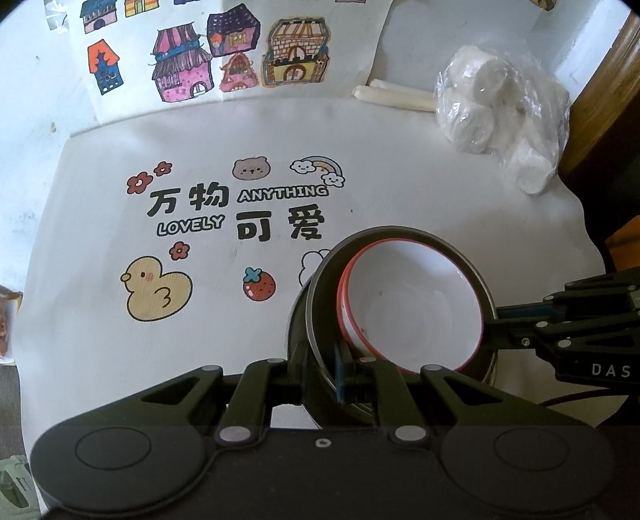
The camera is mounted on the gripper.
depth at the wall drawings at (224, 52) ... 26.7 centimetres.
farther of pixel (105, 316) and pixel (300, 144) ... Pixel (300, 144).
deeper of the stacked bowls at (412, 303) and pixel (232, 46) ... Pixel (232, 46).
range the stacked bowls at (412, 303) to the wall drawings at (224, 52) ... 34.2 centimetres.
